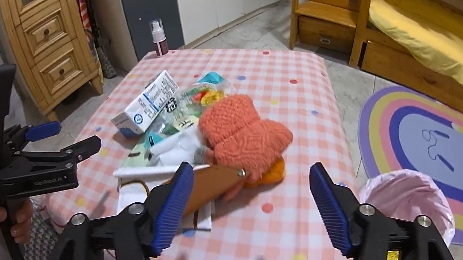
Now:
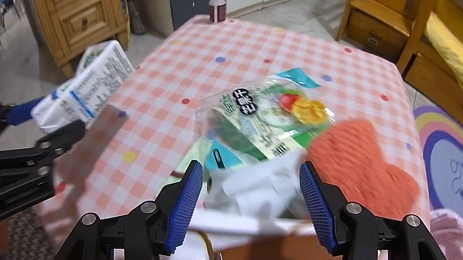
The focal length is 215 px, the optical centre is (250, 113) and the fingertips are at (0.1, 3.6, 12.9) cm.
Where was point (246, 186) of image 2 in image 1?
[164, 149]
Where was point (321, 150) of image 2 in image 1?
[206, 117]
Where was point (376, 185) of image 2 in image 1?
[246, 132]
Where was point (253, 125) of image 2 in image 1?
[174, 116]
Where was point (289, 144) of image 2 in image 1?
[194, 121]
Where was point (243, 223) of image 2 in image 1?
[164, 169]
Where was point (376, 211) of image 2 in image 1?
[245, 148]
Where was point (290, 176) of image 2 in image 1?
[191, 138]
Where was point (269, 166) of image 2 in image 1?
[177, 134]
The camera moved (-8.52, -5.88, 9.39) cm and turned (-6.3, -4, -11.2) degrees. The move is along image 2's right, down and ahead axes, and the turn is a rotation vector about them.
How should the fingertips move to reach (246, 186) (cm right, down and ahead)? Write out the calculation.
Match in image 1: (164, 149)
Lens distortion: small
Without the rotation = (164, 149) rotated by (6.3, 4, 11.2) degrees = (179, 109)
Parallax in y = 109 - 186 = -77 px
Pixels from centre = 109 - 113 = -4 px
Depth = (focal length * move down - pixels from centre * move ahead) / parallax = (215 * (-5.88) - (-4) * 9.39) / (-77) = (-1264.2 - (-37.56)) / (-77) = -1226.64 / (-77) = 15.9 cm
Right of the camera: about -0.3 cm
Down from the camera: about 5.6 cm
From the fingertips = (right, down, depth) - fingertips = (-0.3, 5.6, 15.9) - (0.1, 3.6, 12.9) = (-0.4, 2.0, 3.0) cm
Is that point where the fingertips would close? no
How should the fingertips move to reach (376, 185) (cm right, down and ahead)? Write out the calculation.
Match in image 1: (246, 132)
Lens distortion: too large to triangulate
Depth by eye: about 13.6 cm
Right of the camera: about 9.5 cm
Down from the camera: about 5.4 cm
From the fingertips = (right, down, depth) - fingertips = (9.5, 5.4, 13.6) - (0.1, 3.6, 12.9) = (9.4, 1.8, 0.7) cm
Is that point where the fingertips would close? no
